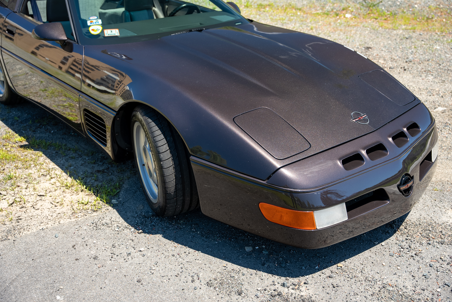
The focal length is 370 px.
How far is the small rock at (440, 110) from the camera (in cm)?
385.9
